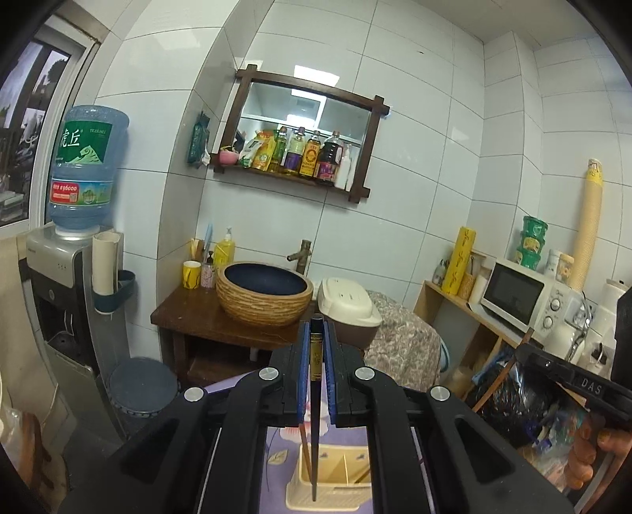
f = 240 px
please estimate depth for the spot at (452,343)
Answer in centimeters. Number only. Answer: 119.1
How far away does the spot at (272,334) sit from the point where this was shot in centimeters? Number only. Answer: 81.1
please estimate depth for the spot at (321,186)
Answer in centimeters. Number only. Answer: 102.0
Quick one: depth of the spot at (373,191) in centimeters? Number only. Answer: 114.8
